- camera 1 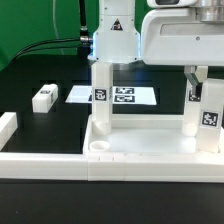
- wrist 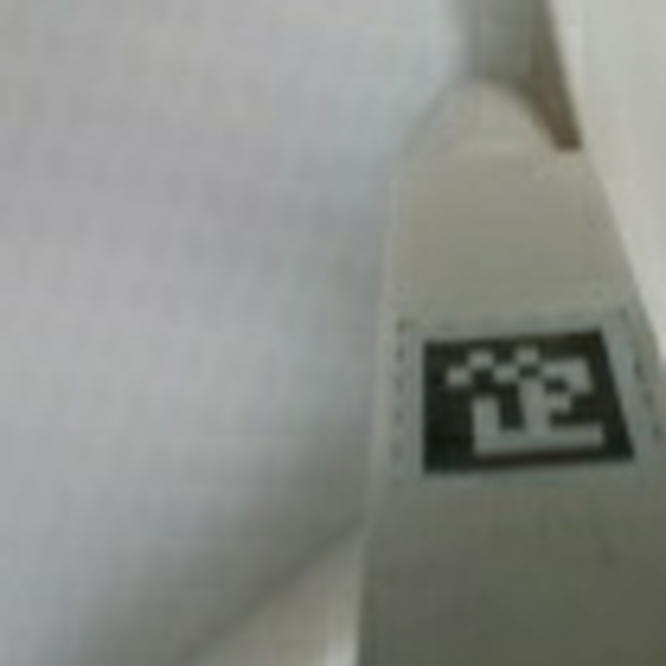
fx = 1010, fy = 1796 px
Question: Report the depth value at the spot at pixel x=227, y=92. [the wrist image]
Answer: 7.2 inches

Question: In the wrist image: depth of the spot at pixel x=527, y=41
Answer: 7.0 inches

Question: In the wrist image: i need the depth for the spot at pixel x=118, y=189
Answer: 7.4 inches

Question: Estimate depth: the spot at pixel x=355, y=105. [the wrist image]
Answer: 7.2 inches

